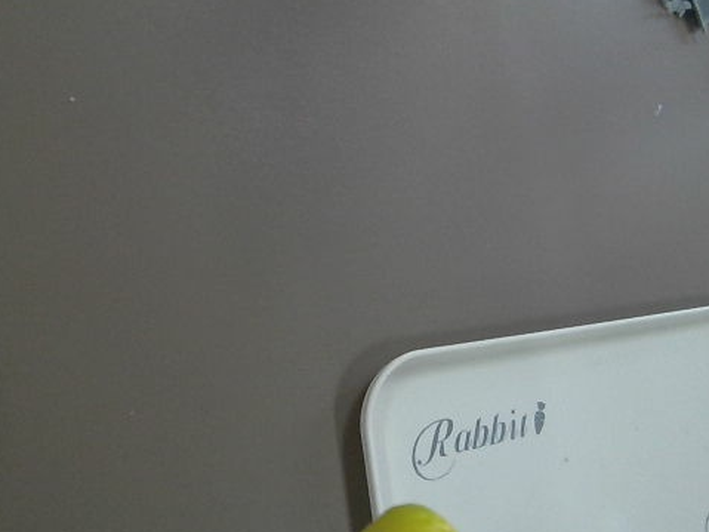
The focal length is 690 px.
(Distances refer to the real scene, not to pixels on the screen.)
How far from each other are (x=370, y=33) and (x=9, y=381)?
241mm

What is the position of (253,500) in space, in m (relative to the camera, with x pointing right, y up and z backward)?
(-0.043, -0.099, -0.289)

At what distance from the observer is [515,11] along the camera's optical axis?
419 millimetres

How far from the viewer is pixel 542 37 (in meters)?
0.426

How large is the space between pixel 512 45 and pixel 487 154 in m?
0.076

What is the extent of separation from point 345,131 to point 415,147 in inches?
1.61

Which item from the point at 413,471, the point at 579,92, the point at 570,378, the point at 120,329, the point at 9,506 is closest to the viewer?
the point at 9,506

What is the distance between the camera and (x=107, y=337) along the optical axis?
27.4cm

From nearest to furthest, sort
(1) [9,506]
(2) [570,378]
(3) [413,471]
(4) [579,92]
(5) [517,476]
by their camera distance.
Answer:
1. (1) [9,506]
2. (3) [413,471]
3. (5) [517,476]
4. (2) [570,378]
5. (4) [579,92]

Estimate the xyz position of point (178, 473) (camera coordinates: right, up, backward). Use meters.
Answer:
(-0.072, -0.084, -0.277)

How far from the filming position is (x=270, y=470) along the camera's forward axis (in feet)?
0.968

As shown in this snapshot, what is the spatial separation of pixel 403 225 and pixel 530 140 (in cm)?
10.8

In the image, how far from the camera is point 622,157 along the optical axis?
440mm

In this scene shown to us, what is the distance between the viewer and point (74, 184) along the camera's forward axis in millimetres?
279

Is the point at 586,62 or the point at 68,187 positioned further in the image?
the point at 586,62

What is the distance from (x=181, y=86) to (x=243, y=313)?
10.5 centimetres

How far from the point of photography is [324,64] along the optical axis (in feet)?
1.141

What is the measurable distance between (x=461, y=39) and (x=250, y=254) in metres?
0.183

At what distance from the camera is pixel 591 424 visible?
385mm

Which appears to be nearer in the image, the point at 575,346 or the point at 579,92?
the point at 575,346

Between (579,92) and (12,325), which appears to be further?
(579,92)

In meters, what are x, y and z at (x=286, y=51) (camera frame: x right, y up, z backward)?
(-0.033, 0.105, -0.339)

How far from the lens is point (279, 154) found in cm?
32.6
